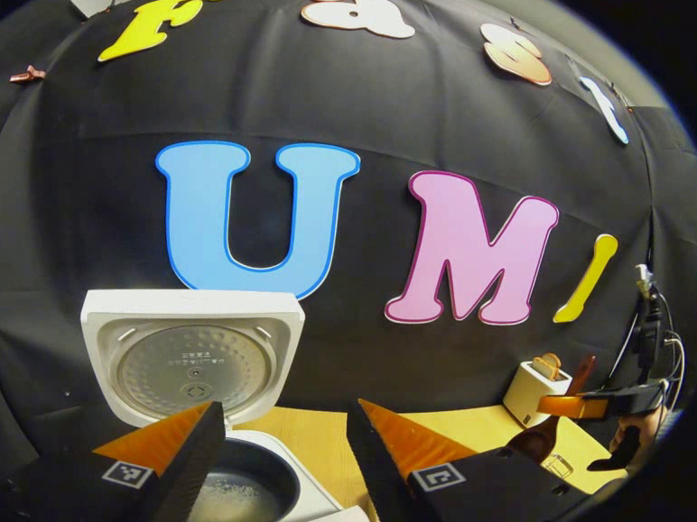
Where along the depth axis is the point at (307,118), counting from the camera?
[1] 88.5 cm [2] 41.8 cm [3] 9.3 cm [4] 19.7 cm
[2]
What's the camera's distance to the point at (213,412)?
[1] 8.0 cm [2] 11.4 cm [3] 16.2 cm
[2]
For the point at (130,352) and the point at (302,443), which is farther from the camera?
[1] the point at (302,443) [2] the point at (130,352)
[1]
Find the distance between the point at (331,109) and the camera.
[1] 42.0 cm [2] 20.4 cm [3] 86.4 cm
[1]
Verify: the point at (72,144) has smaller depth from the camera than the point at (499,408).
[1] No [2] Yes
[2]
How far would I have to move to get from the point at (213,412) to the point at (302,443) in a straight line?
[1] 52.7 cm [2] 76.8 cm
[1]
